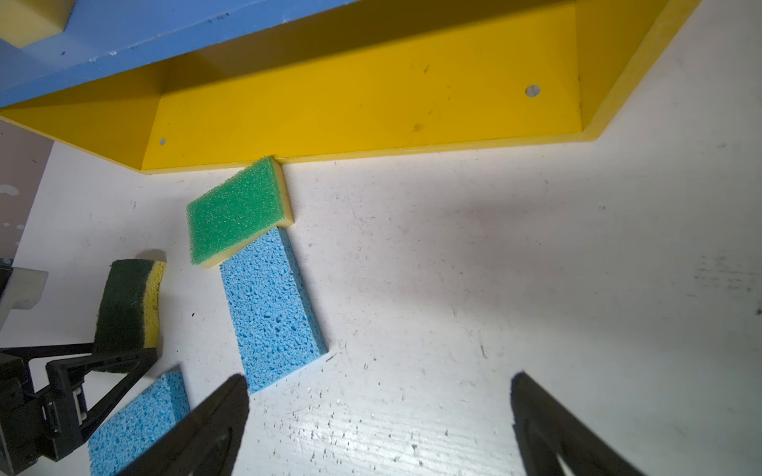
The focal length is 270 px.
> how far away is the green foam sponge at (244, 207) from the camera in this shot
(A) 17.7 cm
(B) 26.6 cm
(B) 26.6 cm
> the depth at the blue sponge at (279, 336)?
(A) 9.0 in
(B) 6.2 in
(A) 9.0 in
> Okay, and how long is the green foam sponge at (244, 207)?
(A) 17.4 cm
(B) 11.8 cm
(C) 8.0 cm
(B) 11.8 cm
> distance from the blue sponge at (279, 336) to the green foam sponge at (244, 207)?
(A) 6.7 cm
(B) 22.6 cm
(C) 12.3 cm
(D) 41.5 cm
(C) 12.3 cm
